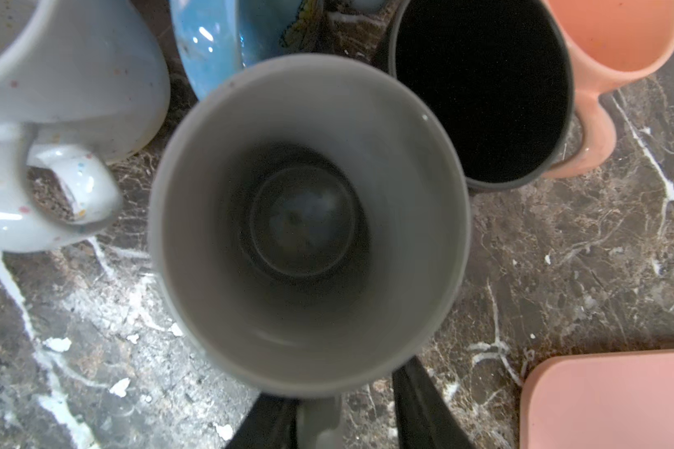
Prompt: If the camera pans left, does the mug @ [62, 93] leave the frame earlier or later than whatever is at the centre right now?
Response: later

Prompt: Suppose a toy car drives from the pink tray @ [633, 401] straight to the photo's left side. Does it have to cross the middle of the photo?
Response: yes

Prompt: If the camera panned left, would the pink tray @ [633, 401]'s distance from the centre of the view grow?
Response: yes

